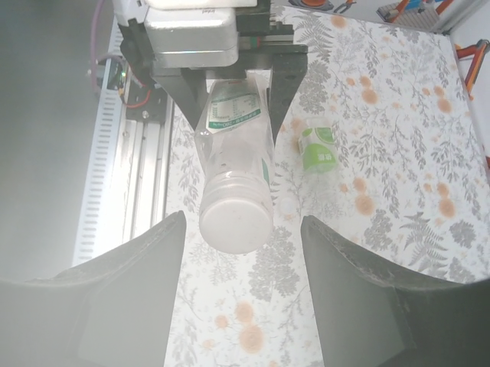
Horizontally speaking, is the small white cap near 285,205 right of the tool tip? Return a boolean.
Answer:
True
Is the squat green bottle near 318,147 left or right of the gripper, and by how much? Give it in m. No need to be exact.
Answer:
The lateral offset of the squat green bottle near 318,147 from the gripper fingertips is 0.13m to the right.
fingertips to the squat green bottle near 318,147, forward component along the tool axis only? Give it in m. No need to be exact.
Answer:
The approach-axis offset between the TCP and the squat green bottle near 318,147 is 0.32m.
